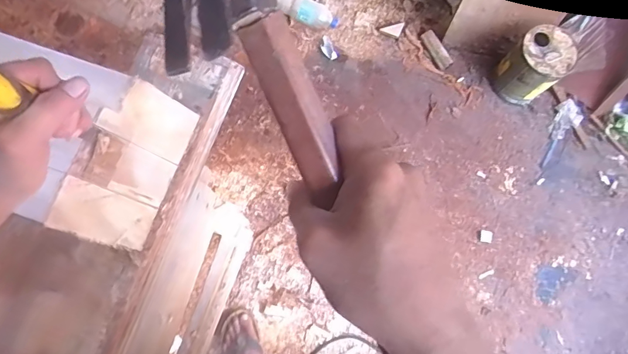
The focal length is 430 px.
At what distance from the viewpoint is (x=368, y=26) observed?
149.3cm

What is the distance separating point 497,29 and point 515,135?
348 mm

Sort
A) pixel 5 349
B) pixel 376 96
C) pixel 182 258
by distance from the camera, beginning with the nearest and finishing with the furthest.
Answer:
pixel 5 349, pixel 182 258, pixel 376 96

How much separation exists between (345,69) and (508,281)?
84.3 centimetres

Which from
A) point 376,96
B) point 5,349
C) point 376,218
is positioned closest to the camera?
point 376,218

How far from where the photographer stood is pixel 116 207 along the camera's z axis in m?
0.450

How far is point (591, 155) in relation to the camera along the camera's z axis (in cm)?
140.5

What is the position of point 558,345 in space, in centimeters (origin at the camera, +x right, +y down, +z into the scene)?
(72.3, 49.8, 125.8)

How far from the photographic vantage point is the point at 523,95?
138.1 centimetres

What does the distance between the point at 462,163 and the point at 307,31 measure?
68.5 cm

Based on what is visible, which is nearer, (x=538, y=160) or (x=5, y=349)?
(x=5, y=349)

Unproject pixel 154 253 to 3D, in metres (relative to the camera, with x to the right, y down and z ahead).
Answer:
(-0.185, 0.089, 0.494)

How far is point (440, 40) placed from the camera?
1.466 metres

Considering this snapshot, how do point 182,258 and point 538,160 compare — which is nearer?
point 182,258

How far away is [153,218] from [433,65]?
1.190 m

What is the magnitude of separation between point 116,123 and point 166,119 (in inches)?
2.15

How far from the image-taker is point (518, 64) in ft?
4.213

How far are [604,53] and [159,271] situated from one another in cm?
149.9

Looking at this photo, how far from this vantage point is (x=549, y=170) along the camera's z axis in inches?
54.42

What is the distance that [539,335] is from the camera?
4.139 feet

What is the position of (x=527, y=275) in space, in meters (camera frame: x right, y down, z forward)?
(0.648, 0.298, 1.293)

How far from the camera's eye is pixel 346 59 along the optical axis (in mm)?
1443
